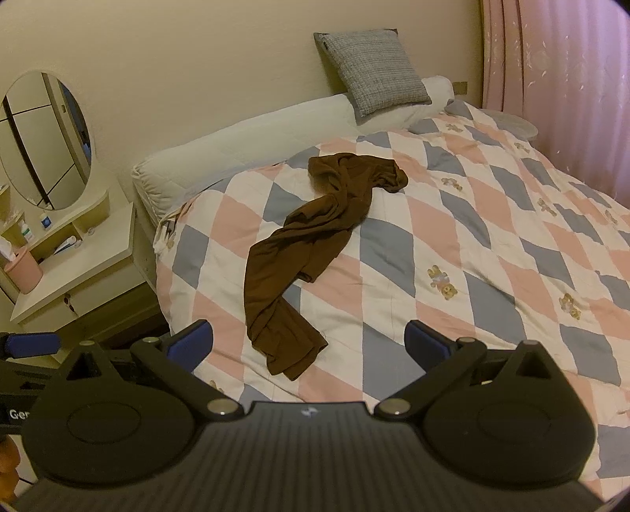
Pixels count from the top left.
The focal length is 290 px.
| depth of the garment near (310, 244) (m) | 0.627 |
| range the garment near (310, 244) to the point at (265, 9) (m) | 0.930 |
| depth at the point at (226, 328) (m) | 0.579 |
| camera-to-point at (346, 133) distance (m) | 1.045 |
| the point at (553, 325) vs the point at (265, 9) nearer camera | point at (553, 325) |
